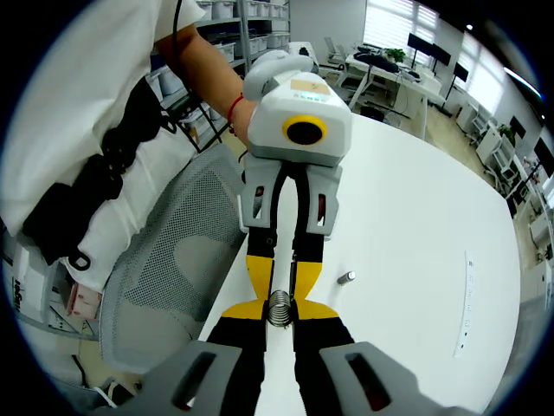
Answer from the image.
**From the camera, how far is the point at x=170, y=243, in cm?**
27.2 centimetres

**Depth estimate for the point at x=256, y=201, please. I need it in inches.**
5.9 inches

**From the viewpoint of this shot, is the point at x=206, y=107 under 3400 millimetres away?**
yes

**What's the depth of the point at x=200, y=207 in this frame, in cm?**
31.4 centimetres

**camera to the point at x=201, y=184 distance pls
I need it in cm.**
30.4 centimetres

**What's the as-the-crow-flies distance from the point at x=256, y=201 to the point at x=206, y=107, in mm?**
1743 millimetres

